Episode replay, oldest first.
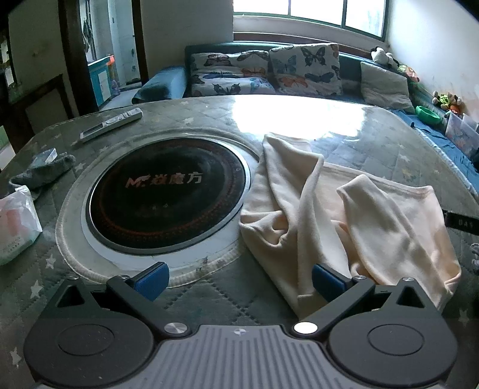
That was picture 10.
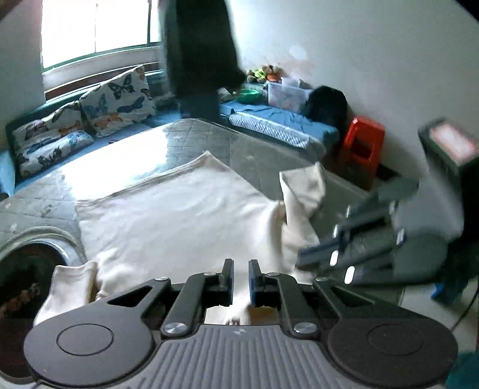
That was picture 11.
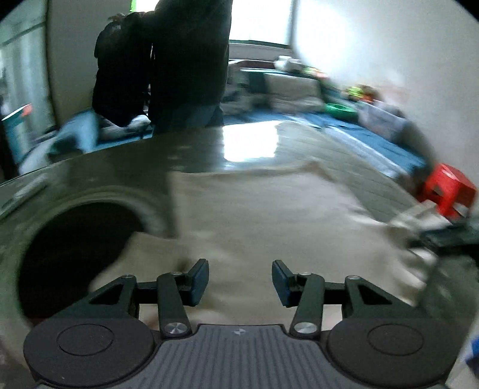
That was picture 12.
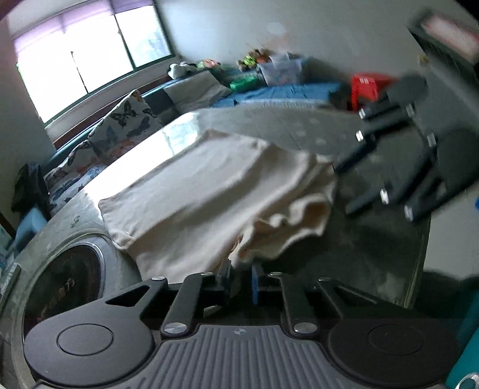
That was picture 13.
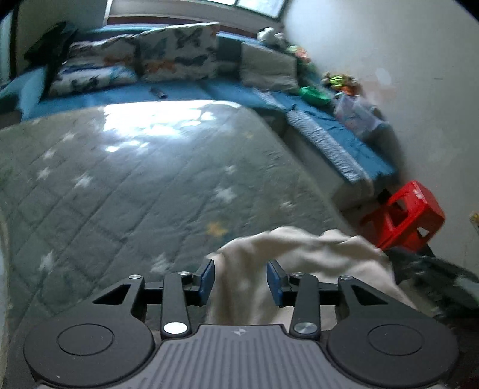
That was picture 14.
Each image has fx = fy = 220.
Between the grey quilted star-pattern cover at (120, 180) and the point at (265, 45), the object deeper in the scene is the point at (265, 45).
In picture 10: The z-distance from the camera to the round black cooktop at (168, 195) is 11.0 inches.
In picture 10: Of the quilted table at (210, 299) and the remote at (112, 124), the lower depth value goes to the quilted table.
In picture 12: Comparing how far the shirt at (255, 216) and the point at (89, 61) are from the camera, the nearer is the shirt at (255, 216).
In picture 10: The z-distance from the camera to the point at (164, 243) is 8.9 inches.
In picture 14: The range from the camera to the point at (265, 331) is 2.4 inches.
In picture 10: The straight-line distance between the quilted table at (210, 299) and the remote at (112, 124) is 17.7 inches.
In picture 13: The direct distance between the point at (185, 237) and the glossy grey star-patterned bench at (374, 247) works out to 7.5 inches.
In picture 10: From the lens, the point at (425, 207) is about 9.9 inches away.
